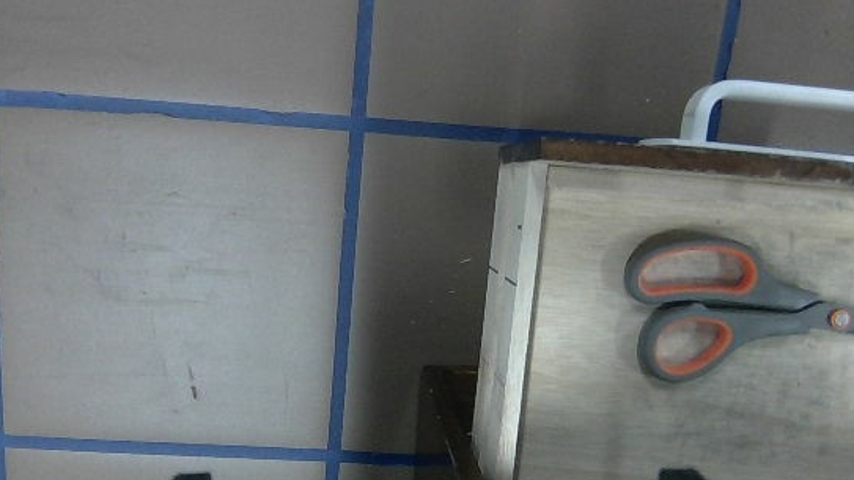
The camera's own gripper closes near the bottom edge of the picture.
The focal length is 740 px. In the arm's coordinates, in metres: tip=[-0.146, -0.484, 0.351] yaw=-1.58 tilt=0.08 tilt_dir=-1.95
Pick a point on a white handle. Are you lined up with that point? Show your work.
White handle: pixel (812, 96)
Going straight down, the gripper lands at: (372, 236)
Gap right in the picture ≈ 0.203 m
Gap up in the picture ≈ 0.083 m
Picture right, in the arm's axes = (cos(yaw), sin(yaw)) = (cos(-1.58), sin(-1.58)) = (-0.009, -1.000)
Picture up, in the arm's axes = (-sin(yaw), cos(yaw)) = (1.000, -0.009)
Move = gap right × picture right + gap up × picture up = 0.203 × (-0.009, -1.000) + 0.083 × (1.000, -0.009) = (0.081, -0.204) m
Target = tip + move = (-0.146, -0.484) + (0.081, -0.204) = (-0.065, -0.688) m
Length of the move = √(0.081² + (-0.204)²) = 0.219 m
Lined up (within 0.02 m)? 0.219 ≥ 0.02, so no
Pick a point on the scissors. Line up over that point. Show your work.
Scissors: pixel (717, 296)
Going straight down, the gripper lands at: (372, 236)
Gap right in the picture ≈ 0.177 m
Gap up in the picture ≈ -0.018 m
Picture right, in the arm's axes = (cos(yaw), sin(yaw)) = (cos(-1.58), sin(-1.58)) = (-0.009, -1.000)
Picture up, in the arm's axes = (-sin(yaw), cos(yaw)) = (1.000, -0.009)
Move = gap right × picture right + gap up × picture up = 0.177 × (-0.009, -1.000) + (-0.018) × (1.000, -0.009) = (-0.020, -0.177) m
Target = tip + move = (-0.146, -0.484) + (-0.020, -0.177) = (-0.166, -0.661) m
Length of the move = √((-0.020)² + (-0.177)²) = 0.178 m
Lined up before the move (within 0.02 m)? 0.178 ≥ 0.02, so no
